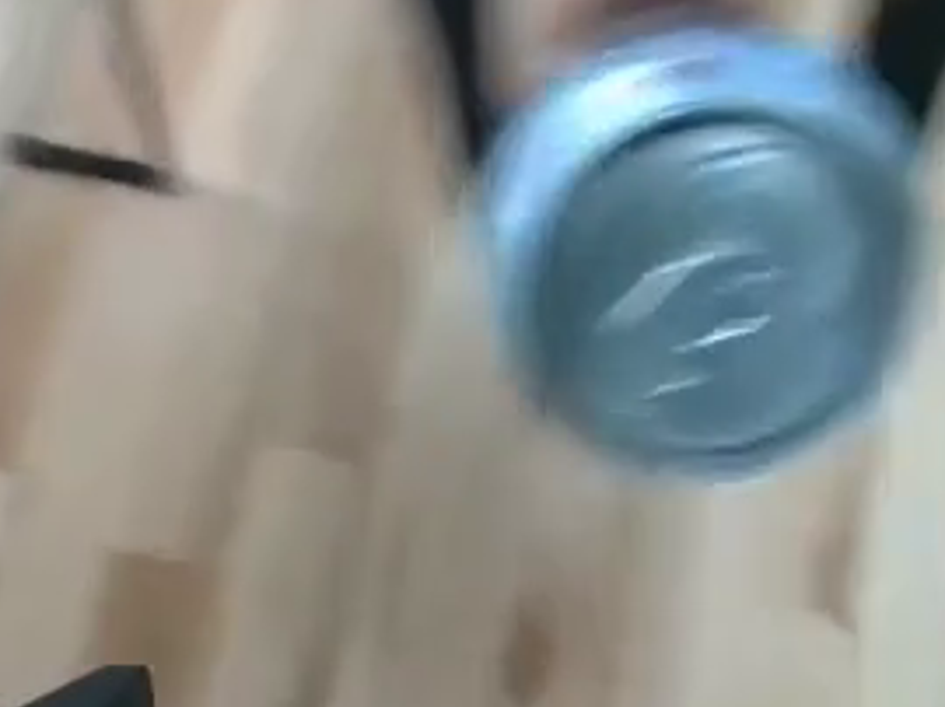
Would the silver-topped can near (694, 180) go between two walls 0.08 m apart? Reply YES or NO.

YES

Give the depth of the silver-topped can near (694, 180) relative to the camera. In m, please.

0.140 m

